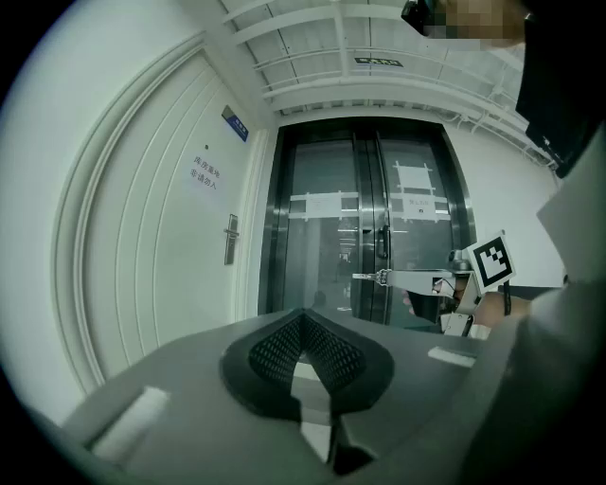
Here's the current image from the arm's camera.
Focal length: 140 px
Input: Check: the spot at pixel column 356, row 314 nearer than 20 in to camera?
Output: No
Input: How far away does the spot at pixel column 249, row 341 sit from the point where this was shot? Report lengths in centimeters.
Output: The spot at pixel column 249, row 341 sits about 6.2 cm away.
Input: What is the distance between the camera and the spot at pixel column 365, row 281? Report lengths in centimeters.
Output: I'd say 106.8 cm.
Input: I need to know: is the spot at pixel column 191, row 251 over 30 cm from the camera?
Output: Yes
